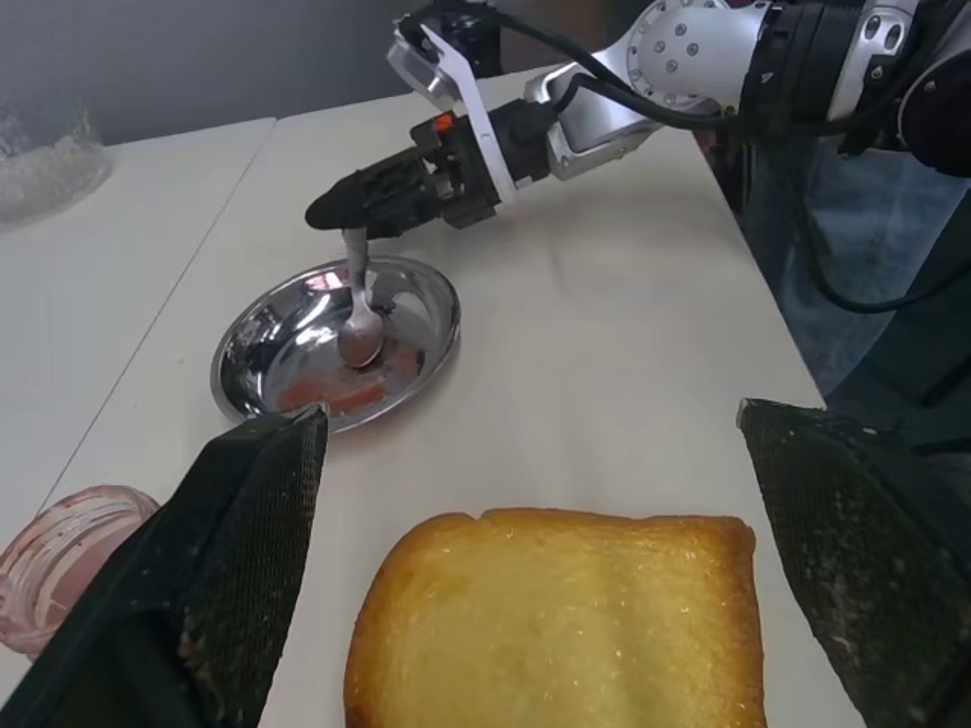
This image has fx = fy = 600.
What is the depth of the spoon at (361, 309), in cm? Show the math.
Real span ≈ 8.2 cm
Endpoints: (361, 228), (361, 367)
Apparent span = 367 - 228 = 139 px
Depth = focal length × real span / apparent span = 600 × 8.2 / 139 = 35.4 cm
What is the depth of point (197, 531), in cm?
6.1
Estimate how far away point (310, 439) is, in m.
0.092
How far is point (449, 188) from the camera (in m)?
0.333
